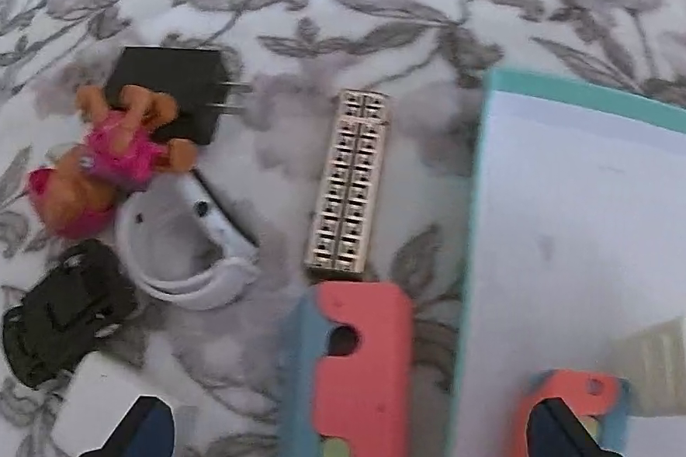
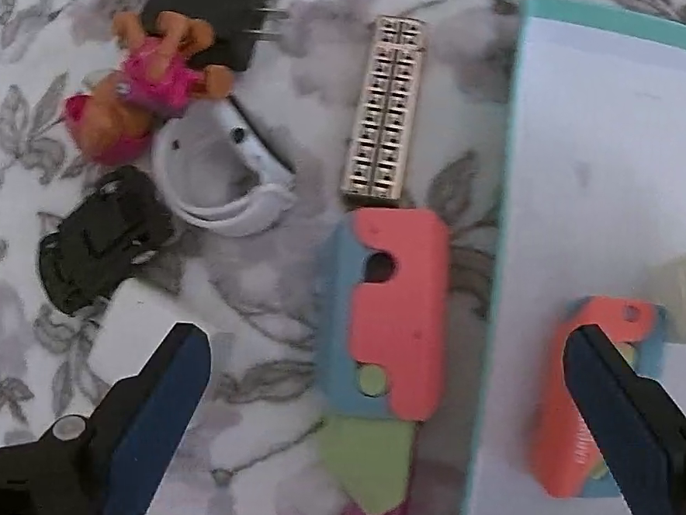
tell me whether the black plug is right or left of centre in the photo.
left
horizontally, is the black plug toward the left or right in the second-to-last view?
left
